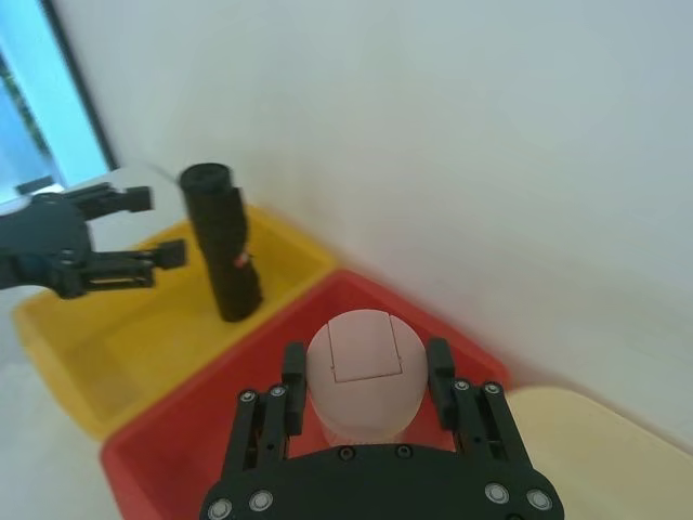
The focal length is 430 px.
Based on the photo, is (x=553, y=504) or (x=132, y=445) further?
(x=132, y=445)

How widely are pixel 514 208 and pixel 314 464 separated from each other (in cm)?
23.4

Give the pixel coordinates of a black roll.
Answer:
(222, 244)

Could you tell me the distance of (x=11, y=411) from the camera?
36.7 centimetres

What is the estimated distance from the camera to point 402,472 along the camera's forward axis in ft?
0.345

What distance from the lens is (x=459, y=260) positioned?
13.77 inches

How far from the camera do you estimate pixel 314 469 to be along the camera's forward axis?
0.350 feet

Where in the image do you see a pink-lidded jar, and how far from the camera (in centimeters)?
(365, 369), 16.3 centimeters

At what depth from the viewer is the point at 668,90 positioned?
195 mm

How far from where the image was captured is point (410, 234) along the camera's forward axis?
14.82 inches

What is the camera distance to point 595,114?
22.3cm

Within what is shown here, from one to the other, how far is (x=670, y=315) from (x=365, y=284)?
0.747 feet

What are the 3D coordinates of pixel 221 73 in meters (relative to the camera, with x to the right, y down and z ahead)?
(-0.139, -0.205, 0.463)

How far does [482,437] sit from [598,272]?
0.183 meters

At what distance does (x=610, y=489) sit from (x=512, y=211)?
208 mm

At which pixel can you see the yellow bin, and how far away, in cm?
(103,363), 39.7 cm

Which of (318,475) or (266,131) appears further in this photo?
(266,131)

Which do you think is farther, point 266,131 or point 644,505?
point 266,131

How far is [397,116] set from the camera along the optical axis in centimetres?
32.0

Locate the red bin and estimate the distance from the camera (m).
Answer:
(200, 449), 0.328 m

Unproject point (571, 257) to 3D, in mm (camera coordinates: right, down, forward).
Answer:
(144, -2, 274)
